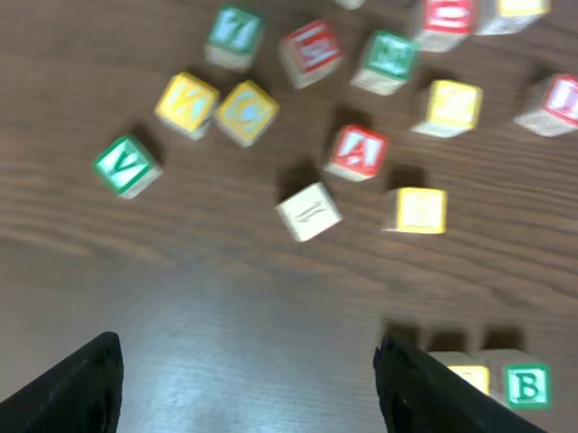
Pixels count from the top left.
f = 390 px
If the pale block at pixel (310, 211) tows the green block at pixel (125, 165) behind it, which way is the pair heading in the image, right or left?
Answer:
right
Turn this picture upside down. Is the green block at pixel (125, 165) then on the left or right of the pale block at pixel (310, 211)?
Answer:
right
